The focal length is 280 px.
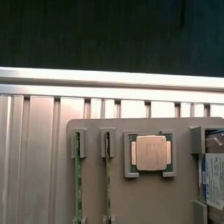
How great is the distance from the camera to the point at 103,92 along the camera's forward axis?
0.380 meters

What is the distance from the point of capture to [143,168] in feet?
1.127

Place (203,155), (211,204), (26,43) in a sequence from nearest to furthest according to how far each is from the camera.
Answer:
(211,204) < (203,155) < (26,43)

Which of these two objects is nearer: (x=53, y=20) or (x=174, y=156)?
(x=174, y=156)

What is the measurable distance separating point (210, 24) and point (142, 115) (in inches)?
43.07

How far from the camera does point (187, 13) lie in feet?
4.302

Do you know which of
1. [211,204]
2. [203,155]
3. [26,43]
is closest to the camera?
[211,204]

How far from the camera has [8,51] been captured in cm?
125.5

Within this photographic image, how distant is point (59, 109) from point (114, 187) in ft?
0.413

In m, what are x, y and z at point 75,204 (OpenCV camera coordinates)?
(-0.047, 0.118, 0.353)

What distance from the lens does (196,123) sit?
368 millimetres

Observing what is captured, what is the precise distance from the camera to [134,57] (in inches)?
49.81

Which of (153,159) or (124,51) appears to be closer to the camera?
(153,159)

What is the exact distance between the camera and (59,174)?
36.1 cm

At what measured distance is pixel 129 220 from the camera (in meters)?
0.347

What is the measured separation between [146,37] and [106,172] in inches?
40.79

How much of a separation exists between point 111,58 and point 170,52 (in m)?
0.265

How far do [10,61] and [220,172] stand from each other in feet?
3.746

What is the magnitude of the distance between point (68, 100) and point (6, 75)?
87mm

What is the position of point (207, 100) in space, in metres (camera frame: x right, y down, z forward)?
(0.128, -0.015, 0.380)

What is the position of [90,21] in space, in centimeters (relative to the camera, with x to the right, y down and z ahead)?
(-9.4, -39.6, 128.9)

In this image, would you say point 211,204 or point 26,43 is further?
point 26,43

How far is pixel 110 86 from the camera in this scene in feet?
1.254
